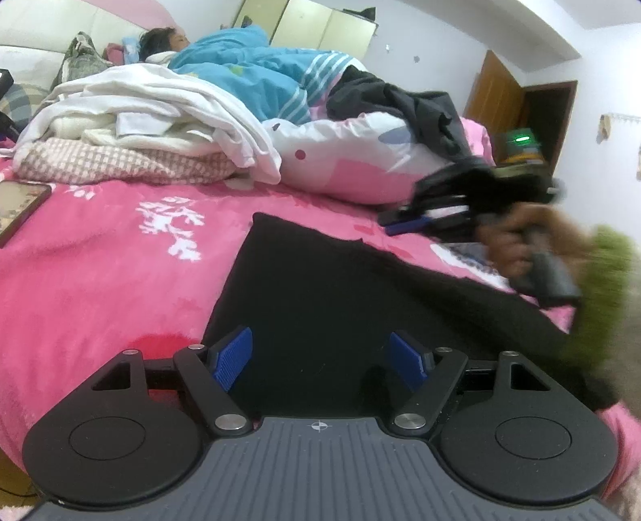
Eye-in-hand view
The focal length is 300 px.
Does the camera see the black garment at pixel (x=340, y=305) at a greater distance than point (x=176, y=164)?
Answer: No
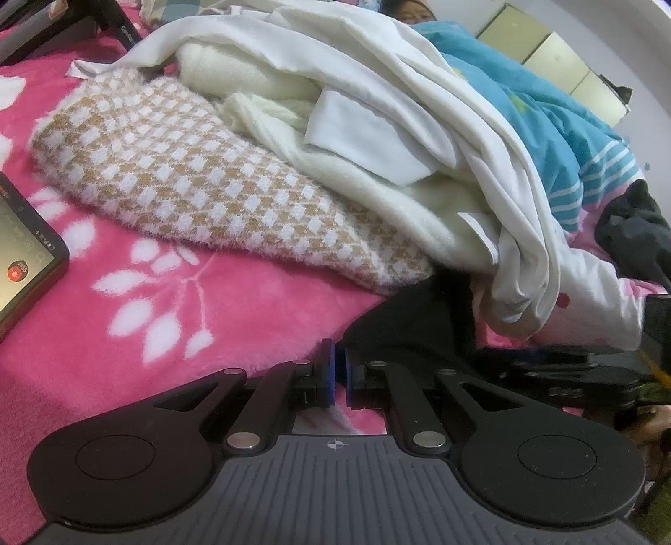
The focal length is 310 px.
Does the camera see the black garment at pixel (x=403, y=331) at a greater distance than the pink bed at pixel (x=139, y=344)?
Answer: Yes
